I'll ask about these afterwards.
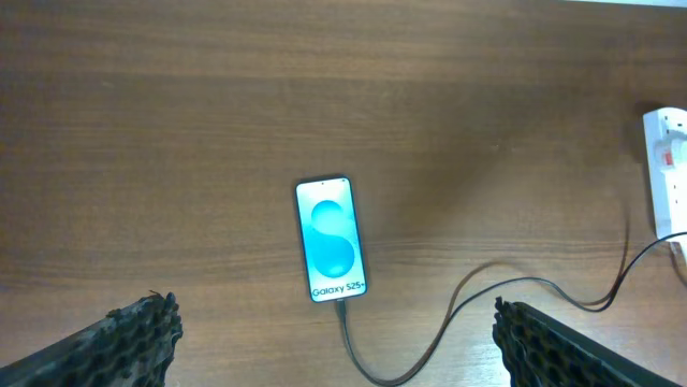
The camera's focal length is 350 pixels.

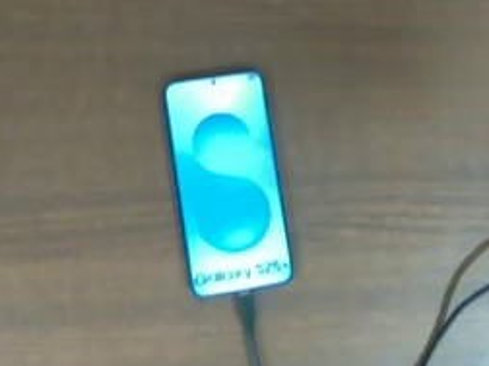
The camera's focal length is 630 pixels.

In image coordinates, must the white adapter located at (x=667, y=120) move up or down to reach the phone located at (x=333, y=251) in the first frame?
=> down
